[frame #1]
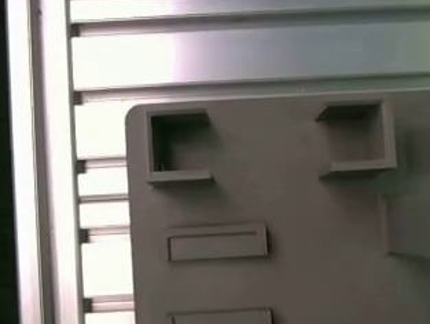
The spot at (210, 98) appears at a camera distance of 12.5 inches.
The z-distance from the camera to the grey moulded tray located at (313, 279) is 11.8 inches.
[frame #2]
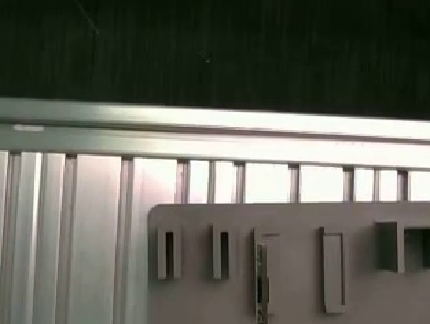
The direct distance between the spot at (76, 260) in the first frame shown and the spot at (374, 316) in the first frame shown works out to 6.8 inches.
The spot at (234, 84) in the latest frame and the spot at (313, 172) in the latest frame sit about 32.5 inches from each other.
